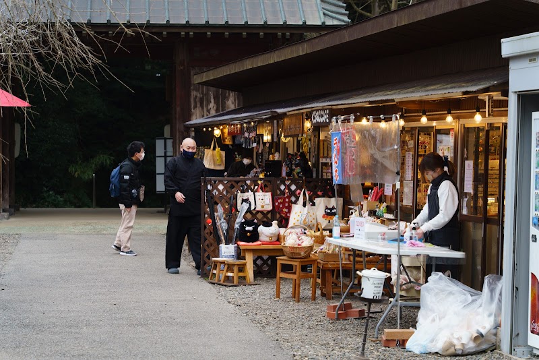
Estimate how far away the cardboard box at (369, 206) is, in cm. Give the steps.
Edge pixels: (361, 203), (378, 203)
True span: about 23.7 cm
Span in the image = 378 - 361 = 17 px
Focal length: about 820 px
Distance = focal length * true span / span in the image = 820 * 23.7 / 17 = 1143.2 cm
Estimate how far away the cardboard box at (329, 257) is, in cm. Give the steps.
Edge pixels: (317, 256), (339, 258)
True span: about 26.2 cm
Span in the image = sqrt((339 - 317)^2 + (258 - 256)^2) = 22 px
Distance = focal length * true span / span in the image = 820 * 26.2 / 22 = 976.5 cm
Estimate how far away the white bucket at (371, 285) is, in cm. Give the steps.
Edge pixels: (356, 273), (388, 273)
True span: about 29.0 cm
Span in the image = 388 - 356 = 32 px
Distance = focal length * true span / span in the image = 820 * 29.0 / 32 = 743.1 cm
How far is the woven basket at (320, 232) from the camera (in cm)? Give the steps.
Edge pixels: (320, 222), (316, 244)
True span: about 29.0 cm
Span in the image = sqrt((320 - 316)^2 + (244 - 222)^2) = 22 px
Distance = focal length * true span / span in the image = 820 * 29.0 / 22 = 1080.9 cm
